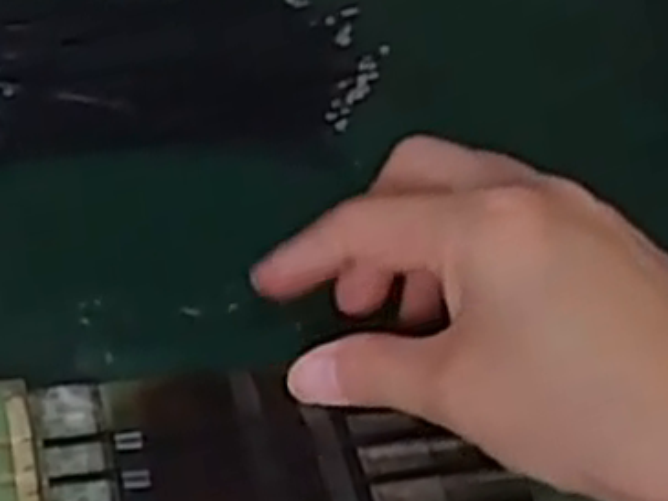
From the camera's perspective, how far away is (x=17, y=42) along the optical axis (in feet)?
1.423

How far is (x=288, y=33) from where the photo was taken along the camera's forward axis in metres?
0.459

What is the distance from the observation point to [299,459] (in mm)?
341

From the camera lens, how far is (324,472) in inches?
13.38

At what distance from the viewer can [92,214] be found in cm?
39.7

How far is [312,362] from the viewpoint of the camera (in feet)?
1.163

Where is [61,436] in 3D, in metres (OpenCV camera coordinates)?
(-0.072, 0.049, 0.335)

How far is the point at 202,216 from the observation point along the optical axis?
0.405 metres

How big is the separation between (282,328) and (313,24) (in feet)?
0.434

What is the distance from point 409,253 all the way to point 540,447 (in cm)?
5.7

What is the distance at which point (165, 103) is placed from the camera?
1.410ft

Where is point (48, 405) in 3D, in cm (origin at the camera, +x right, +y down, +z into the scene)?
(-7.7, 4.2, 34.0)

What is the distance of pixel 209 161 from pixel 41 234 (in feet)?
0.206

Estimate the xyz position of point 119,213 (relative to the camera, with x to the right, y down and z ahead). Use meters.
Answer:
(-0.067, -0.012, 0.399)

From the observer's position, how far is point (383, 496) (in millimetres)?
341
